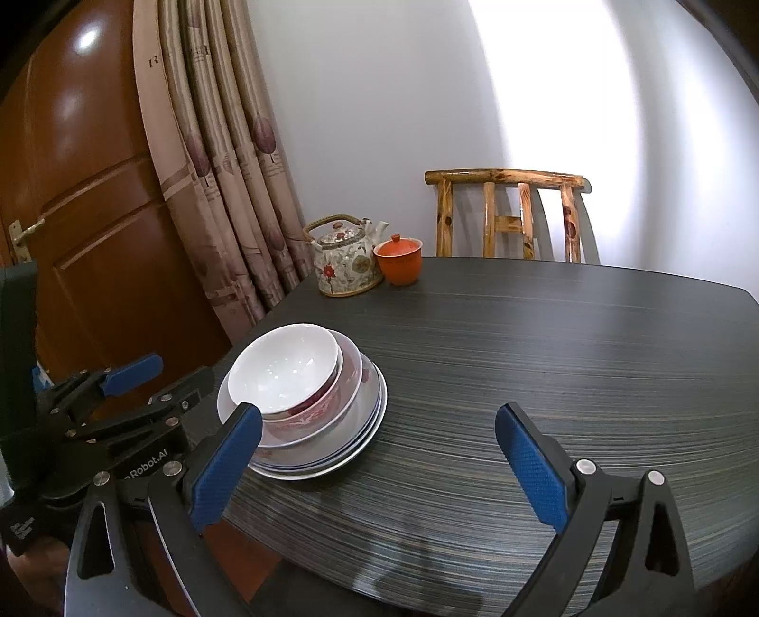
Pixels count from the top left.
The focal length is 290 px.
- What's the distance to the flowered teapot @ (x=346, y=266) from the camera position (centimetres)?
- Approximately 51 cm
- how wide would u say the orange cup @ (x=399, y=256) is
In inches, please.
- Approximately 3 in
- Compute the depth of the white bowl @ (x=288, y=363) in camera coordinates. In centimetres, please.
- Approximately 27 cm
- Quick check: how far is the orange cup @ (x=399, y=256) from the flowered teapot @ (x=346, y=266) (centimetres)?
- Approximately 10 cm
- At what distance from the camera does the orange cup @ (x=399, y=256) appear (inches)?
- Approximately 19 in
